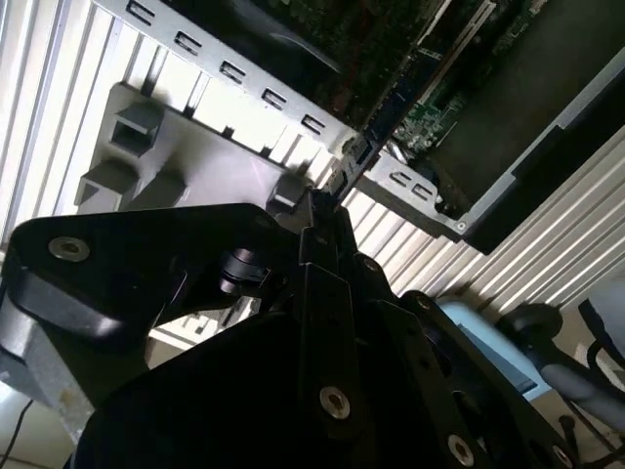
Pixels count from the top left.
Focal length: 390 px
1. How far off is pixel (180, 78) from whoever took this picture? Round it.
13 inches
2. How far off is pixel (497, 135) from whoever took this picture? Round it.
11 inches
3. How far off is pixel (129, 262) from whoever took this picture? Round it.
3 inches
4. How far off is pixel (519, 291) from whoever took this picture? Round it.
18 inches
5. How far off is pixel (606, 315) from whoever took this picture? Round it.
32 inches
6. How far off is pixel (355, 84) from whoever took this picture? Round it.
13 inches
